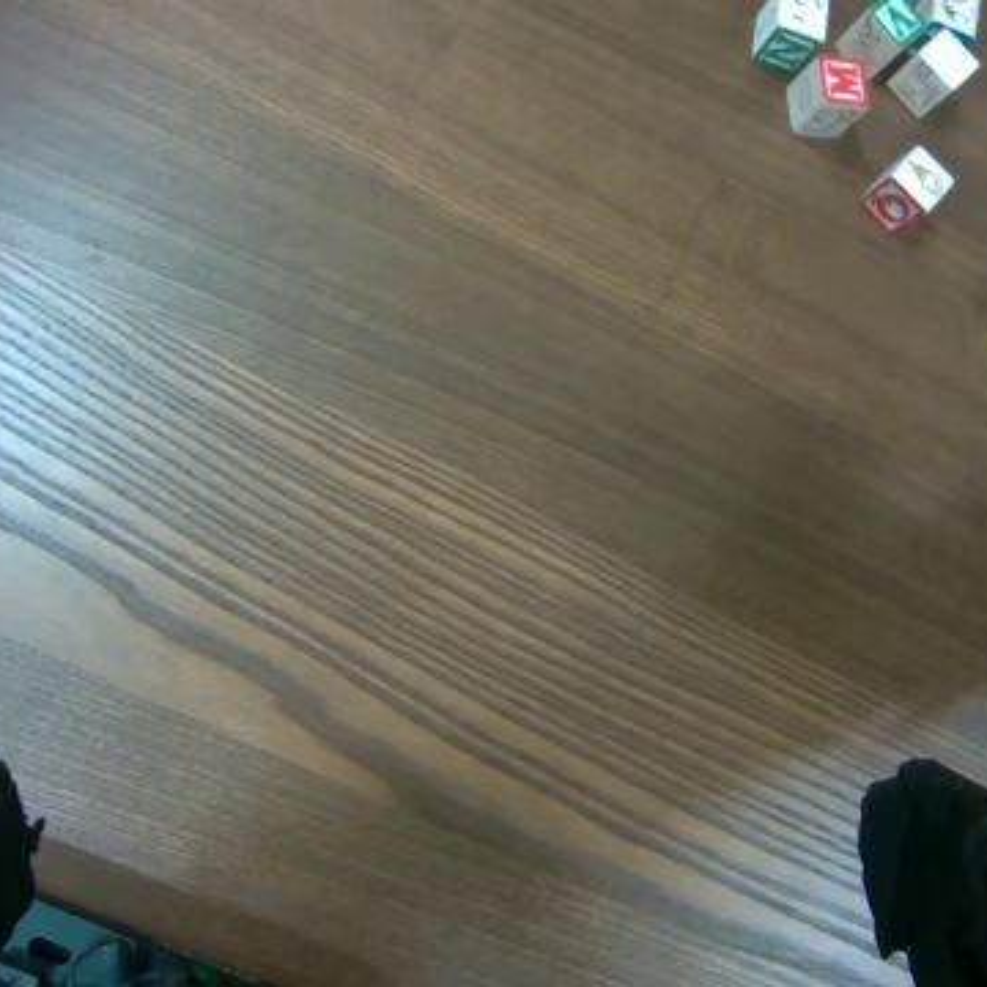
the red-faced cube at 832,86 est. width (m): 0.043
depth reading for the red-faced cube at 832,86 (m): 0.483
